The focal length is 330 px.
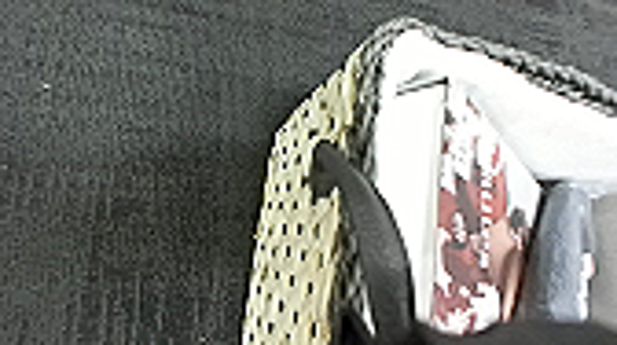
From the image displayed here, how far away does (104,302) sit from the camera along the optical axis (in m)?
0.24

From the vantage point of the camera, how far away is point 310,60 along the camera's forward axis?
1.130 ft

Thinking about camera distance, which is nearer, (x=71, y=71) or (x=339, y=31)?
(x=71, y=71)

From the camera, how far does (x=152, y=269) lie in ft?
0.85

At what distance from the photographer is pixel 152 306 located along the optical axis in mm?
255

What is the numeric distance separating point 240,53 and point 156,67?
7.9 centimetres

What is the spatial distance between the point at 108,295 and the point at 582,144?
37.5cm

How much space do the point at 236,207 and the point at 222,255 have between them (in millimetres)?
43

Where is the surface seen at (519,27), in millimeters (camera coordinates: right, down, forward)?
(313, -224, 475)

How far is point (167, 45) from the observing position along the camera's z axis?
0.966 ft

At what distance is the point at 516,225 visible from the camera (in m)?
0.24

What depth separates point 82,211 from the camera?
0.25m

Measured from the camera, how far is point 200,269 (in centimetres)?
27.2

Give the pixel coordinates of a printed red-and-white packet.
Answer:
(471,229)

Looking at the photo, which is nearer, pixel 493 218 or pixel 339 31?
pixel 493 218

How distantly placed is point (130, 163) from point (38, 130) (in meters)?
0.07

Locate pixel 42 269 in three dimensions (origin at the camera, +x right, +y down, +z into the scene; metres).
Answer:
(-0.188, 0.063, 0.235)
